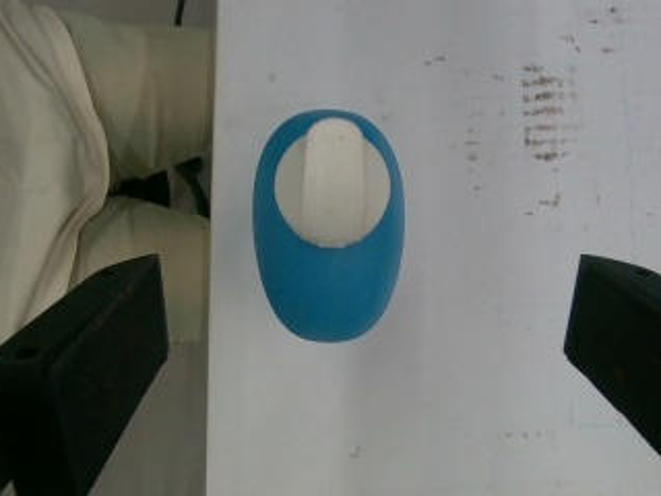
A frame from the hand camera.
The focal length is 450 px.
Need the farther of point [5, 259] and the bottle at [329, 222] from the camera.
Point [5, 259]

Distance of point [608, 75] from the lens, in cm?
32.2cm

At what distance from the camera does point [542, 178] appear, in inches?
12.4in

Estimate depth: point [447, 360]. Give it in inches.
12.0in

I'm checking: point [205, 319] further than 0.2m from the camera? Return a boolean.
True

